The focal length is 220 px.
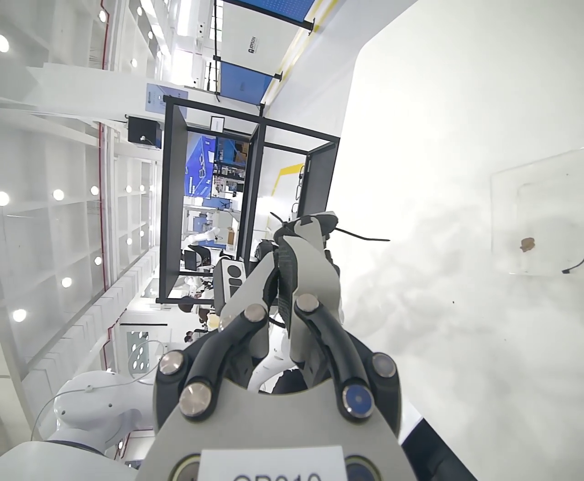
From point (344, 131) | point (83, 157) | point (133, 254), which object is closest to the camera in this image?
point (344, 131)

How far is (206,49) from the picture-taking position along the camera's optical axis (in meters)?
3.91

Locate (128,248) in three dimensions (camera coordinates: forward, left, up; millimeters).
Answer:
(4670, 3400, -360)

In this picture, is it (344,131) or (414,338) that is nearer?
(414,338)

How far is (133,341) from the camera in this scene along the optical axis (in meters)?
4.48

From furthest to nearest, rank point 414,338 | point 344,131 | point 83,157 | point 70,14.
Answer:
point 83,157, point 70,14, point 344,131, point 414,338

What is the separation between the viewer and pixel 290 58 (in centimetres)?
314.4

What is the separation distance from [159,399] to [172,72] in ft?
19.12

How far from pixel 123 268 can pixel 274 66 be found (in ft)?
16.00

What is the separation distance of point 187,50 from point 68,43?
2.29m

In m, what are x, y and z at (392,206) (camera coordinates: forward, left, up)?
(0.364, -0.177, 0.042)

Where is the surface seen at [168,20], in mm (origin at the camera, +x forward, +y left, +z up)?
(4111, 2375, 4270)

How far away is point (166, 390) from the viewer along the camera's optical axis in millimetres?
61

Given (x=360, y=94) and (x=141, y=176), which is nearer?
(x=360, y=94)

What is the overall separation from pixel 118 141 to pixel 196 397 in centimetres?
521.7

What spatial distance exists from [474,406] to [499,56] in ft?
1.28

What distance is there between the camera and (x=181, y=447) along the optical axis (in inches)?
1.84

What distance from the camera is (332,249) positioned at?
21.15 inches

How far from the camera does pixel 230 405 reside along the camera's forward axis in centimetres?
5.6

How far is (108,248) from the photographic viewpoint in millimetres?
3984

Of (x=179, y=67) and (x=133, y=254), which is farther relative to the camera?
(x=133, y=254)

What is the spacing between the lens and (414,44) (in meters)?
0.34

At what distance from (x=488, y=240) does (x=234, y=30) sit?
150.28 inches
